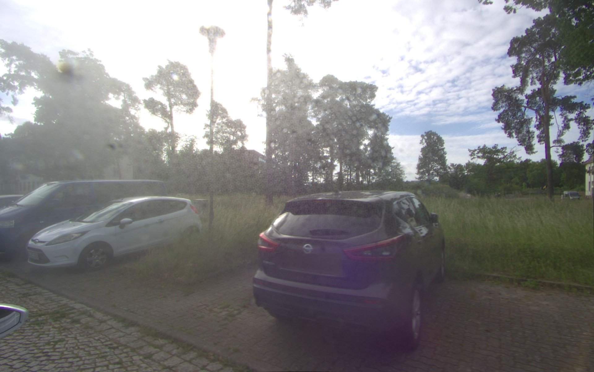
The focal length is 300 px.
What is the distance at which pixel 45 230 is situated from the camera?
6398 mm

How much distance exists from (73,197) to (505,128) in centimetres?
4576

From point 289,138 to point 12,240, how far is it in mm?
45166

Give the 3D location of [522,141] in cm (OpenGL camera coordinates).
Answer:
(2815, 604, -3799)

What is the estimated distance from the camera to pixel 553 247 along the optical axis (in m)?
5.74

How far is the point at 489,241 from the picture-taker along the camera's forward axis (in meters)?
6.48

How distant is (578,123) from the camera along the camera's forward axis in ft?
110

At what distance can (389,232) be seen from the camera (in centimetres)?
290

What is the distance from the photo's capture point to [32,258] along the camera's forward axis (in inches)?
240

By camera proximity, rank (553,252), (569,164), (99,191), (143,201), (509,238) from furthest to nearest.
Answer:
(569,164)
(99,191)
(143,201)
(509,238)
(553,252)

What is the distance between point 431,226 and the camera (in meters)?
4.45

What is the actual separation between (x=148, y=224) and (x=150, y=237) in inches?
13.4

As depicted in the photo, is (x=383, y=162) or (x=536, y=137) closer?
(x=536, y=137)

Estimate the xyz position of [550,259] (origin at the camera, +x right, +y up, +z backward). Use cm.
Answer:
(457, -118, -550)

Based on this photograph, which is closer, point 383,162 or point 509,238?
point 509,238

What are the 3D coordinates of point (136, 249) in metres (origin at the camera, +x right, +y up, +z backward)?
(-3.81, -1.31, -7.20)

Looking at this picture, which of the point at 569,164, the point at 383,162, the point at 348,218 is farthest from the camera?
the point at 383,162

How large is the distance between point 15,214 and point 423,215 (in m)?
8.99

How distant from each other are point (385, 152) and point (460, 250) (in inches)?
1736

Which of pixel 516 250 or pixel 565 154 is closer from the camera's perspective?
pixel 516 250

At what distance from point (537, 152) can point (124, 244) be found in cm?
4555

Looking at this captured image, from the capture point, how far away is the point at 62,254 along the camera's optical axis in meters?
6.04

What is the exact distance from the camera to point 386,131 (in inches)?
1864
